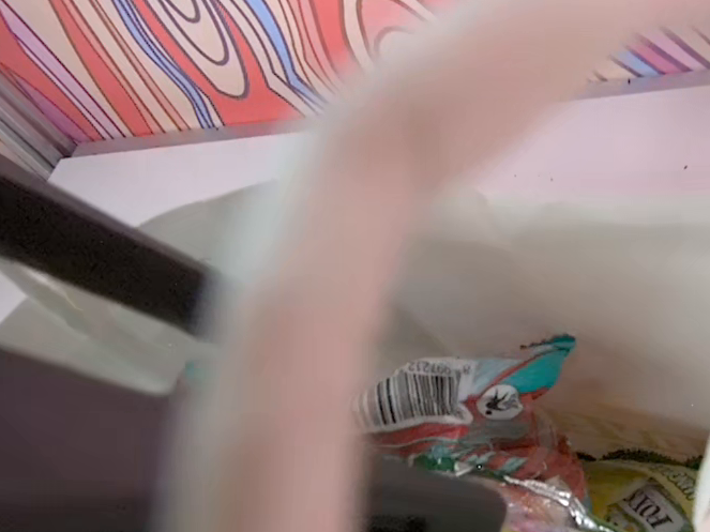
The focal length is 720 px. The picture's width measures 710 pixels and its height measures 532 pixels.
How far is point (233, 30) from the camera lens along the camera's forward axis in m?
0.706

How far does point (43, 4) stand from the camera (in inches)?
30.56

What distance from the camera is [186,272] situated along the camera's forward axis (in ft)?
0.462

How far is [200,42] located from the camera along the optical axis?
2.397 ft

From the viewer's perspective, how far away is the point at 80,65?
2.678ft

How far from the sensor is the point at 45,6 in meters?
0.775

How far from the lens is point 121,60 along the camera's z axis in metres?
0.791

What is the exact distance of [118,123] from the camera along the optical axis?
2.832 feet

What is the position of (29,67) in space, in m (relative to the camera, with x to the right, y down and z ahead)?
(-0.298, -0.168, 0.850)

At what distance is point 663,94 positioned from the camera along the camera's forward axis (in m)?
0.517
